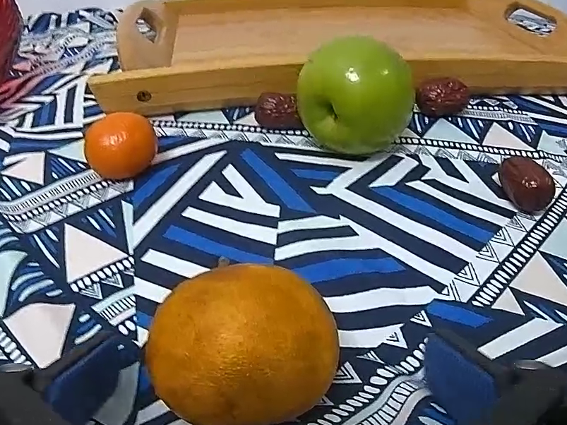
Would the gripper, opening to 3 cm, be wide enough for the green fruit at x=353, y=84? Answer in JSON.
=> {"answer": false}
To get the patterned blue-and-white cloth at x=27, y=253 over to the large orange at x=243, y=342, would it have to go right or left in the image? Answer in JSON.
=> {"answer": "right"}
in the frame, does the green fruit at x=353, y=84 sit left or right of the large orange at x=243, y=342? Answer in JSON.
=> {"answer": "right"}
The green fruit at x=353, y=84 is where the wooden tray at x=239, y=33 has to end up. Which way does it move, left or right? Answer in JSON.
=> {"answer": "right"}
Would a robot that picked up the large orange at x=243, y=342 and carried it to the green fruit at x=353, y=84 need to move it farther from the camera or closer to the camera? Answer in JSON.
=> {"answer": "farther"}
